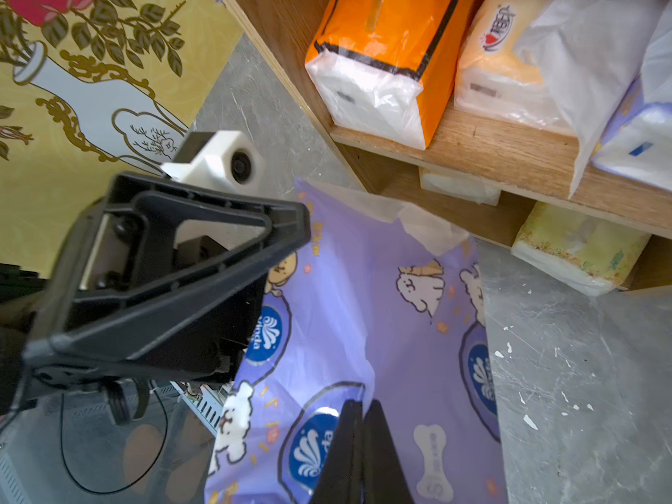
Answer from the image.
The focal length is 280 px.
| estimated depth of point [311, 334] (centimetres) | 10.1 |
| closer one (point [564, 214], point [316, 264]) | point [316, 264] |
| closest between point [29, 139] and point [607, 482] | point [607, 482] |
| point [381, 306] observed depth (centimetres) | 10.1 |
